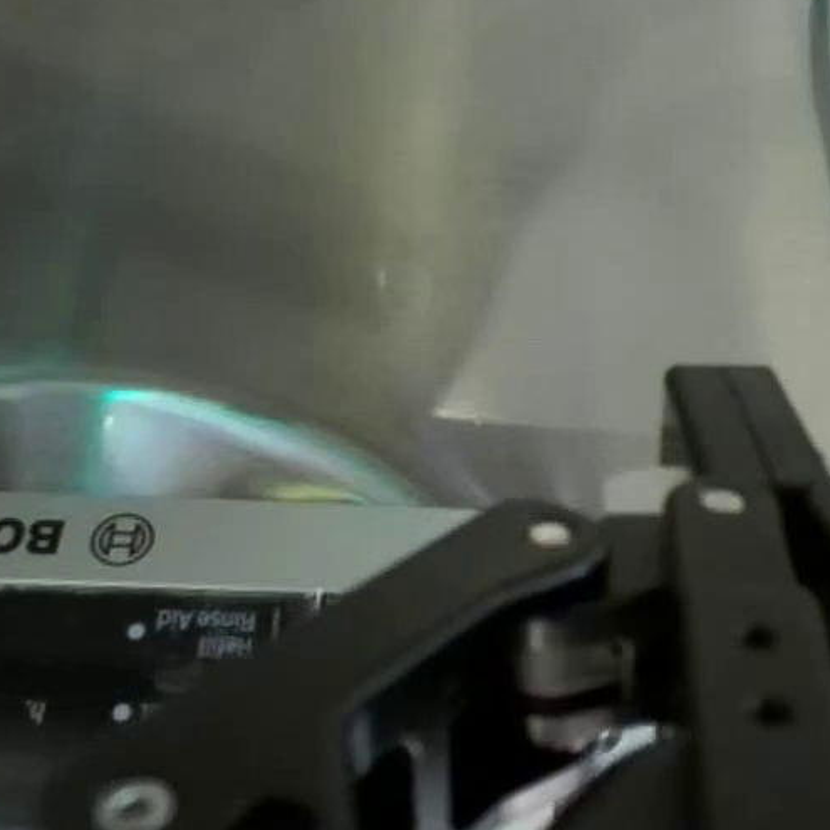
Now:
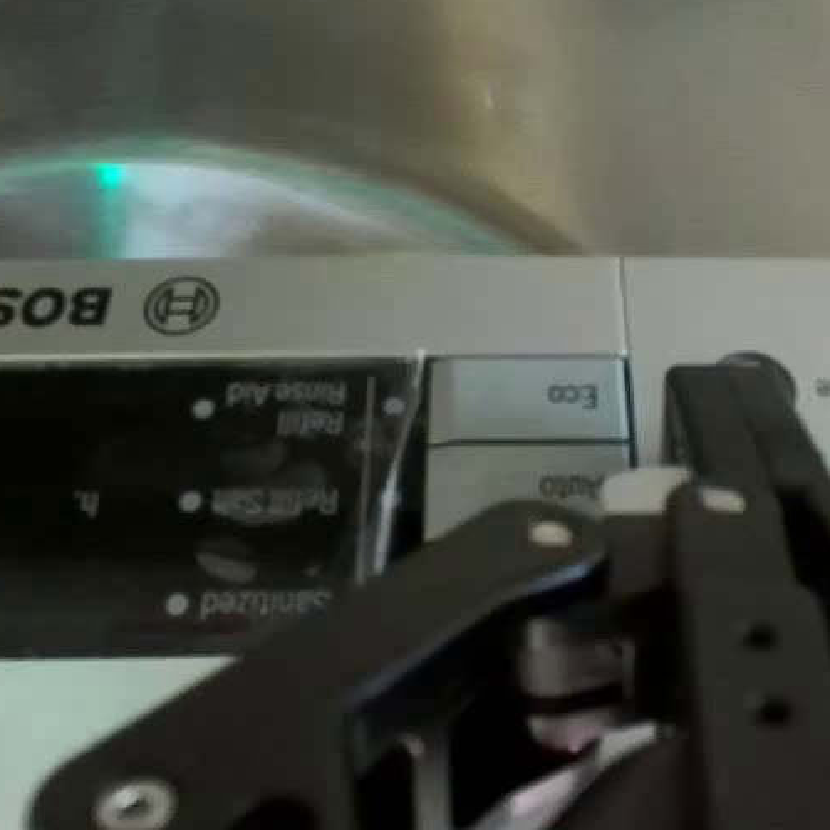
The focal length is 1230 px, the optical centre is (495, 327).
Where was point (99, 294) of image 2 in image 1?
[53, 526]
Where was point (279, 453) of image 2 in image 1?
[197, 673]
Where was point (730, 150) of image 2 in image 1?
[585, 402]
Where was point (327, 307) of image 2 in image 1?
[244, 544]
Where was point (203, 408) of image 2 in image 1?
[136, 630]
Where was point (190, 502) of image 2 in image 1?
[121, 712]
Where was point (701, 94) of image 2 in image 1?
[565, 350]
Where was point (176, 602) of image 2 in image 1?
hidden
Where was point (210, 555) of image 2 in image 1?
hidden
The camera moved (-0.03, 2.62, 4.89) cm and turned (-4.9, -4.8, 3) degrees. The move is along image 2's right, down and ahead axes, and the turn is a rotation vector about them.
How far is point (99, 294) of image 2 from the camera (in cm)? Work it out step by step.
Match in image 1: (53, 526)
Lens distortion: small
With the camera's turn undone = (53, 526) rotated by (4.9, 4.8, -3) degrees = (178, 435)
Parallax in y = 435 - 294 = 141 px
Pixels from centre = 435 - 327 = 108 px
Depth = (focal length * move down - pixels from centre * move ahead) / parallax = (1230 * 2.62 - 108 * 4.89) / 141 = (3222.6 - 528.12) / 141 = 2694.48 / 141 = 19.1 cm
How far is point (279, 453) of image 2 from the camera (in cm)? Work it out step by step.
Match in image 1: (197, 673)
Lens distortion: small
With the camera's turn undone = (197, 673) rotated by (4.9, 4.8, -3) degrees = (324, 569)
Parallax in y = 569 - 453 = 116 px
Pixels from centre = 569 - 327 = 242 px
Depth = (focal length * move down - pixels from centre * move ahead) / parallax = (1230 * 2.62 - 242 * 4.89) / 116 = (3222.6 - 1183.38) / 116 = 2039.22 / 116 = 17.6 cm
